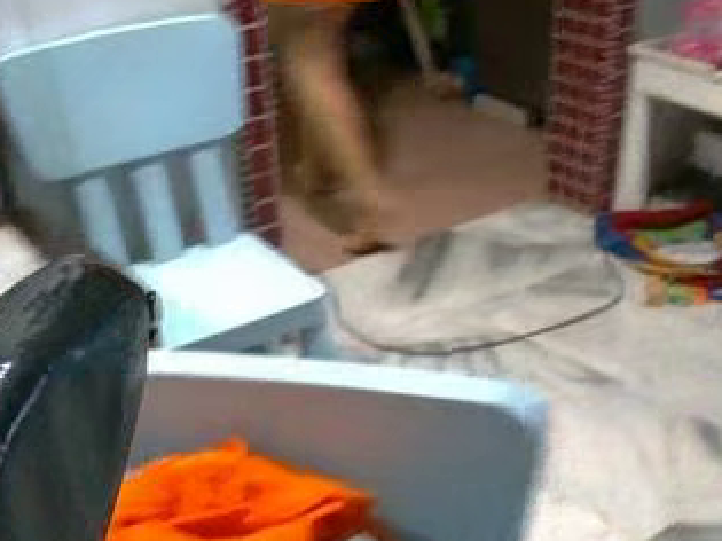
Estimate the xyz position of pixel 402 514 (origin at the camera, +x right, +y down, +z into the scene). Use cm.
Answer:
(2.5, 14.9, 55.8)

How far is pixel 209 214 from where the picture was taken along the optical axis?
148.2 cm

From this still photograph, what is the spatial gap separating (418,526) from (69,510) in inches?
19.78

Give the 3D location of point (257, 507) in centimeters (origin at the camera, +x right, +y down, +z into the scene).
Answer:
(-5.5, 12.8, 49.6)

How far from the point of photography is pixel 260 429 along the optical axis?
55.5 cm

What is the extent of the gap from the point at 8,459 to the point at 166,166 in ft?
4.607

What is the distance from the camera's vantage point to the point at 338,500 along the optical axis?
1.650 ft

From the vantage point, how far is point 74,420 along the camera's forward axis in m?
0.078

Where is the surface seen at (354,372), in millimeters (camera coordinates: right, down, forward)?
(-4, 61, 552)

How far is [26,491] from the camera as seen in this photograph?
70 mm

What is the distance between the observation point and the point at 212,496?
505 mm

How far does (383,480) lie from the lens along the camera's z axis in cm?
55.3

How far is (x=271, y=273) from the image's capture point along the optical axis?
139.0cm

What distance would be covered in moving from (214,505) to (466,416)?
15.0cm

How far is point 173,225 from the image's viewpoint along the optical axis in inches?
57.04
